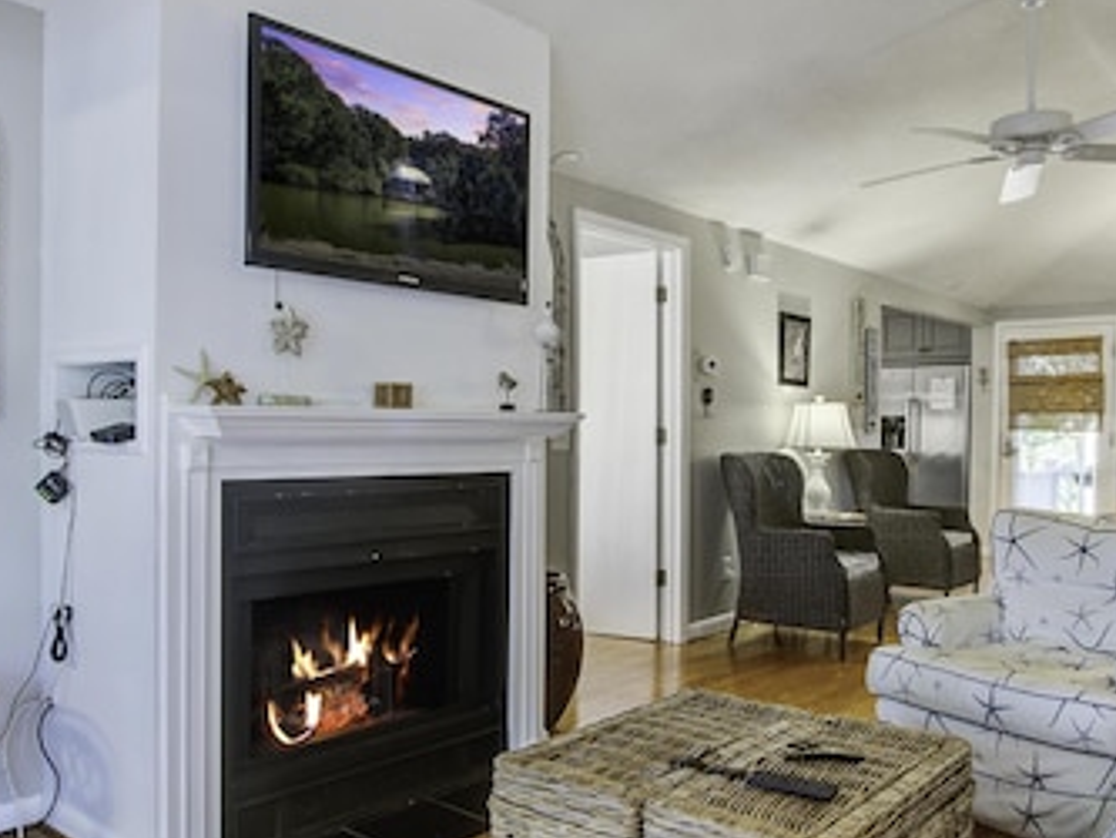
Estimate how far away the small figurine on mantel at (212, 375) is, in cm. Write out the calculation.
Edge pixels: (181, 366), (235, 406)
Actual size ≈ 16.7 cm
Size in the image = √((235 − 181)² + (406 − 366)²) = 67 px
Focal length ≈ 1020 px
Depth = focal length × actual size / size in the image = 1020 × 16.7 / 67 = 254.2 cm
